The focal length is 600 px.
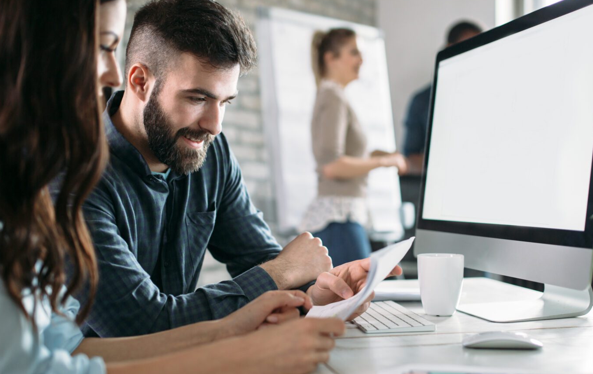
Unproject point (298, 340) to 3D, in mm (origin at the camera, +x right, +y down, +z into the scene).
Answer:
(3, 173, 674)

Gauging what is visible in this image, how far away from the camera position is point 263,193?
3.43 metres

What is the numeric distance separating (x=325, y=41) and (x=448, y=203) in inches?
69.4

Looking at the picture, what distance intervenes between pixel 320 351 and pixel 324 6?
11.4ft

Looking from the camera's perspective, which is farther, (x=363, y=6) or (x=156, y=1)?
(x=363, y=6)

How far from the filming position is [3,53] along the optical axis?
646 millimetres

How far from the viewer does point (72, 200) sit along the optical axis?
0.83 m

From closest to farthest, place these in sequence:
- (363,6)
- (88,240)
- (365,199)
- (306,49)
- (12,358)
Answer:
1. (12,358)
2. (88,240)
3. (365,199)
4. (306,49)
5. (363,6)

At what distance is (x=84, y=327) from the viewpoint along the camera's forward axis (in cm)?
104

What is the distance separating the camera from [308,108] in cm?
327

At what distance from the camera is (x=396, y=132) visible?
409 cm

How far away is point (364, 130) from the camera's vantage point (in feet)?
11.5

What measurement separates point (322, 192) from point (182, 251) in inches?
59.5

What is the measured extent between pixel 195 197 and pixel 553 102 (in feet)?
2.39

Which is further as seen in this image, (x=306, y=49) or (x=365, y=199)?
(x=306, y=49)

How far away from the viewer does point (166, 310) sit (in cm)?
98

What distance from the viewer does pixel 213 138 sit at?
131 centimetres

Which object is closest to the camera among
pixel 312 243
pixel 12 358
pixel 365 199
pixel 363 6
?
pixel 12 358

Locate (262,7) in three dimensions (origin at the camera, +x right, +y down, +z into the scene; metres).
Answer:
(-0.18, -0.96, 3.19)

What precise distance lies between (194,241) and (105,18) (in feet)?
1.96

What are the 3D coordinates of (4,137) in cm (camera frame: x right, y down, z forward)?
(-30, -5, 63)

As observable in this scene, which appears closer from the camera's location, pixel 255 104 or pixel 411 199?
pixel 411 199

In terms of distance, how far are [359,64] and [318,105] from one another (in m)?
0.34
